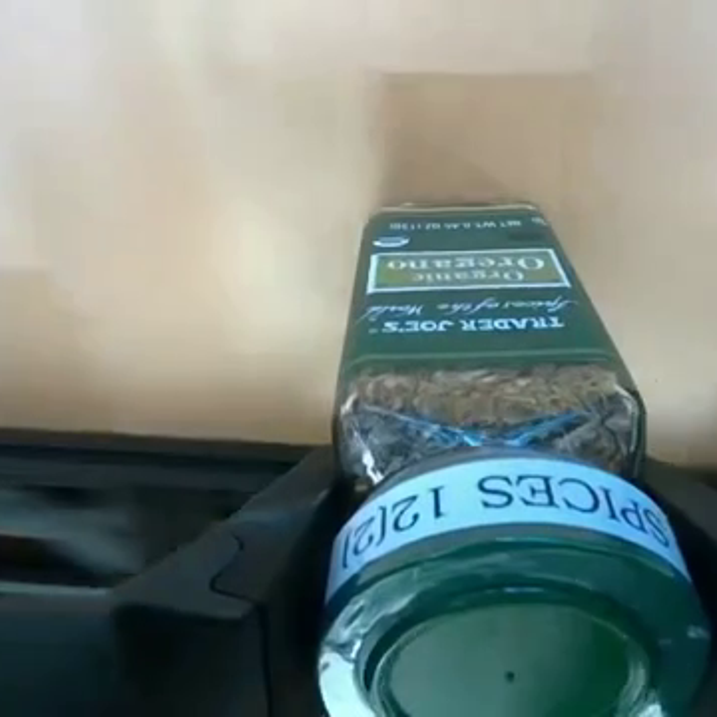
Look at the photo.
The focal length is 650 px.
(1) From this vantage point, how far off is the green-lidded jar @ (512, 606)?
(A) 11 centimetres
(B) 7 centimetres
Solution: (B) 7 centimetres
